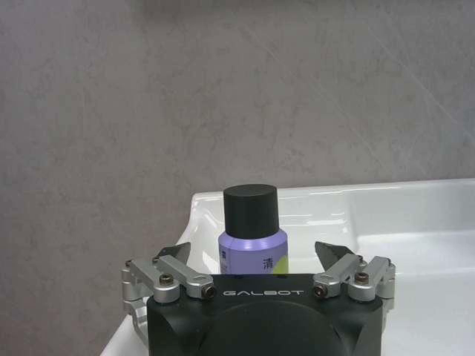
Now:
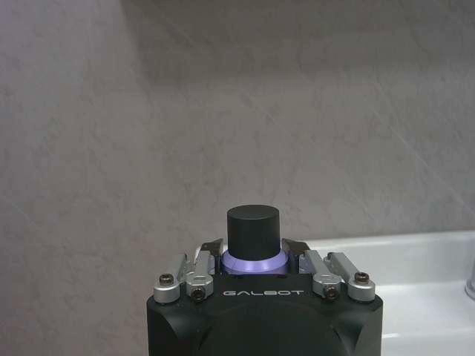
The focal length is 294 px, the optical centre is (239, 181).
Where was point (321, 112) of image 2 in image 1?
[325, 47]
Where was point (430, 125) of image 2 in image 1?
[444, 60]
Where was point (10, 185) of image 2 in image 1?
[6, 129]
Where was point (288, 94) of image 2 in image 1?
[290, 28]
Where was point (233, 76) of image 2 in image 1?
[232, 10]
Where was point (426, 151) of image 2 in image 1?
[439, 89]
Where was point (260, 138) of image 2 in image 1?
[261, 76]
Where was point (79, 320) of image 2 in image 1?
[76, 271]
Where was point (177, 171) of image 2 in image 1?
[174, 113]
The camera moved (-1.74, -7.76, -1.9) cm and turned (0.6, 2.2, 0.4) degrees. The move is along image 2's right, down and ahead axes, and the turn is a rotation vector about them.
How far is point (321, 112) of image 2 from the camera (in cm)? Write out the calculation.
Match in image 1: (325, 47)
Lens distortion: small
With the camera's turn undone = (325, 47) rotated by (-0.6, -2.2, -0.4) degrees = (312, 52)
Parallax in y = 52 - 112 = -60 px
Pixels from centre = 52 - 181 = -129 px
Depth = (focal length · move down - pixels from centre · move ahead) / parallax = (294 · (-7.76) - (-129) · (-1.9)) / (-60) = (-2281.44 - 245.1) / (-60) = -2526.54 / (-60) = 42.1 cm
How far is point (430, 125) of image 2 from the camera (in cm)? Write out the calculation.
Match in image 1: (444, 60)
Lens distortion: small
With the camera's turn undone = (444, 60) rotated by (-0.6, -2.2, -0.4) degrees = (426, 65)
Parallax in y = 65 - 125 = -60 px
Pixels from centre = 65 - 181 = -116 px
Depth = (focal length · move down - pixels from centre · move ahead) / parallax = (294 · (-7.76) - (-116) · (-1.9)) / (-60) = (-2281.44 - 220.4) / (-60) = -2501.84 / (-60) = 41.7 cm
